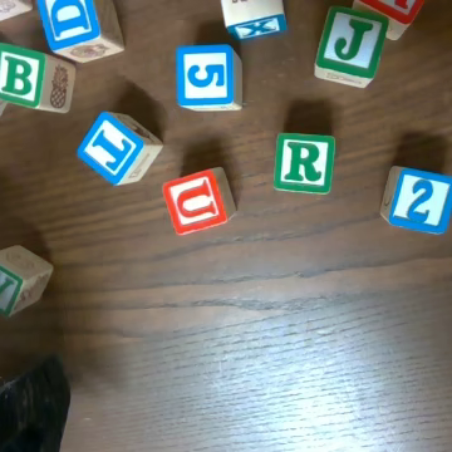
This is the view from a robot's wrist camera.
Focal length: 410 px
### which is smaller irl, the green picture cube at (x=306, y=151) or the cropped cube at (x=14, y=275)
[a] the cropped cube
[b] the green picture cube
[b]

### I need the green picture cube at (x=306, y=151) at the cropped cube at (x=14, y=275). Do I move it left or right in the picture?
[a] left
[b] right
[a]

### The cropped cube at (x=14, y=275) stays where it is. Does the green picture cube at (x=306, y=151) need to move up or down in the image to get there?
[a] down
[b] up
[a]

